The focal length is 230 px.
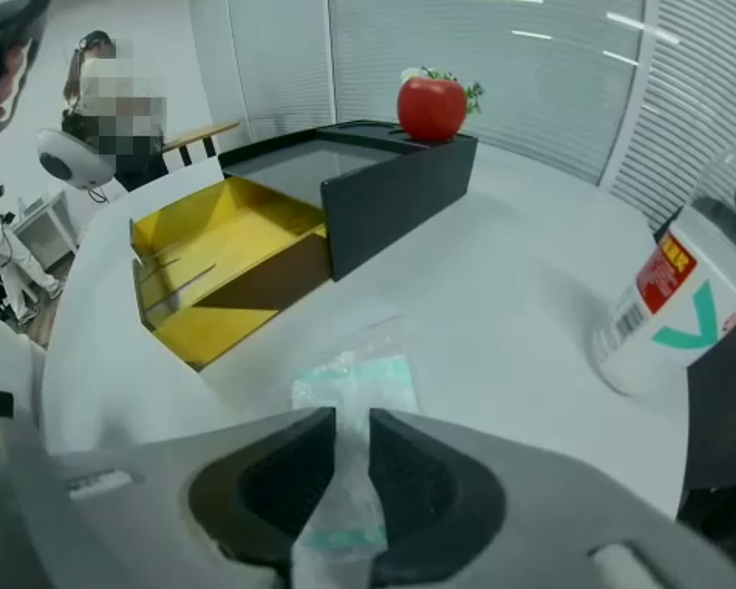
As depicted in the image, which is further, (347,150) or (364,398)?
(347,150)

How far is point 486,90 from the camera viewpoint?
21.02 inches

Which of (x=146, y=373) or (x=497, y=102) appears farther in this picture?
(x=497, y=102)

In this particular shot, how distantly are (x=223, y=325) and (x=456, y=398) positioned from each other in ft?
0.473

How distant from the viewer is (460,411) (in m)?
0.118

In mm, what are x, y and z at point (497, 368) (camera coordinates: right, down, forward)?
(82, 47, 135)

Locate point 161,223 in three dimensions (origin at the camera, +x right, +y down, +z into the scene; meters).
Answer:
(-0.228, -0.080, 0.200)

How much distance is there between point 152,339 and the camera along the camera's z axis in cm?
14.1

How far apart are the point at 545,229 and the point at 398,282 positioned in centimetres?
22.8

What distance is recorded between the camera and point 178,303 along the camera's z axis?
0.533 feet

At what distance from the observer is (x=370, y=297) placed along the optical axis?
0.175 metres

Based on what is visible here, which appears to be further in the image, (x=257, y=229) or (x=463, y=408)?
(x=257, y=229)

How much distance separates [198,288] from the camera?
17.3 centimetres

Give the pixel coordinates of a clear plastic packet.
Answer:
[357,387]

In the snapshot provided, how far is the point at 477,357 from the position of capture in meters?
0.141

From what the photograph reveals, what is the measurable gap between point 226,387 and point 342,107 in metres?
1.229

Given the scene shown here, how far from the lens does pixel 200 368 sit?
12.7 centimetres

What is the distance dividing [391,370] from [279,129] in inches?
70.27
